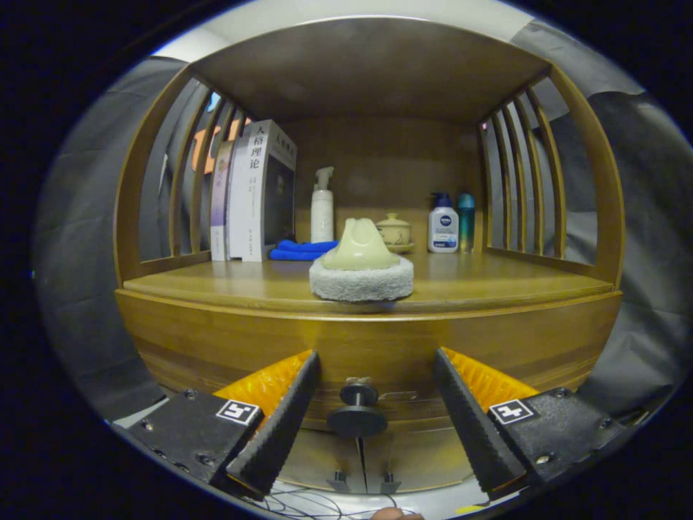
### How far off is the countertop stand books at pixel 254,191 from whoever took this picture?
approx. 32.4cm

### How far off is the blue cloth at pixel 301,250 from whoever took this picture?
approx. 34.3cm

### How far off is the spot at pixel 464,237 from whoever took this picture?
approx. 43.7cm

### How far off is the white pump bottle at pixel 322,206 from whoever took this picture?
approx. 42.9cm

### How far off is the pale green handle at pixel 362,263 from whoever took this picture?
approx. 13.9cm

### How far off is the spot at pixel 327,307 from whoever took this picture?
approx. 13.8cm

